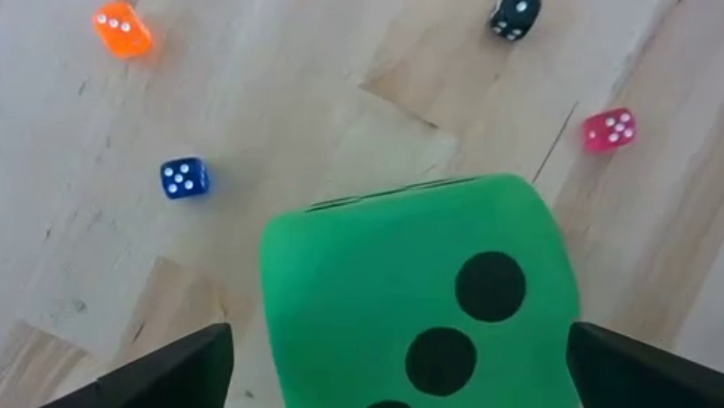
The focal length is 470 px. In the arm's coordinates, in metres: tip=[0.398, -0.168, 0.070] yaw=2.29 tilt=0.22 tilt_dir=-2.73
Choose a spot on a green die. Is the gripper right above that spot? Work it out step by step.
Green die: at (419, 287)
Where the gripper would land: (402, 337)
Offset right in the picture ~ 0.005 m
Offset up in the picture ~ 0.012 m
Picture right, in the arm's axes = (cos(yaw), sin(yaw)) = (cos(2.29), sin(2.29)) = (-0.659, 0.752)
Picture up, in the arm's axes = (-sin(yaw), cos(yaw)) = (-0.752, -0.659)
Move = offset right * picture right + offset up * picture up = 0.005 * (-0.659, 0.752) + 0.012 * (-0.752, -0.659) = (-0.012, -0.004) m
Goal = tip + move = (0.398, -0.168) + (-0.012, -0.004) = (0.386, -0.172) m
Distance to move = sqrt((-0.012)**2 + (-0.004)**2) = 0.013 m
Lined up (within 0.02 m)? 0.013 < 0.02, so yes
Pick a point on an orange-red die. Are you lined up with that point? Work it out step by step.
Orange-red die: at (120, 28)
Where the gripper would land: (402, 337)
Offset right in the picture ~ -0.087 m
Offset up in the picture ~ 0.090 m
Picture right, in the arm's axes = (cos(yaw), sin(yaw)) = (cos(2.29), sin(2.29)) = (-0.659, 0.752)
Picture up, in the arm's axes = (-sin(yaw), cos(yaw)) = (-0.752, -0.659)
Move = offset right * picture right + offset up * picture up = -0.087 * (-0.659, 0.752) + 0.090 * (-0.752, -0.659) = (-0.010, -0.125) m
Goal = tip + move = (0.398, -0.168) + (-0.010, -0.125) = (0.388, -0.293) m
Distance to move = sqrt((-0.010)**2 + (-0.125)**2) = 0.125 m
Lined up (within 0.02 m)? 0.125 >= 0.02, so no
